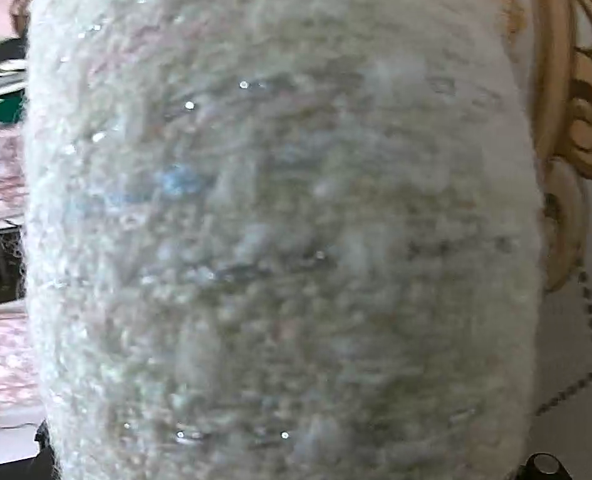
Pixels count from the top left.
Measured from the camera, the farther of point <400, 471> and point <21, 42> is point <21, 42>.
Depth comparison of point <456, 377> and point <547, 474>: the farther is point <547, 474>.
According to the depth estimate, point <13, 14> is 104cm from the camera.
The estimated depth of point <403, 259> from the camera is 5cm.
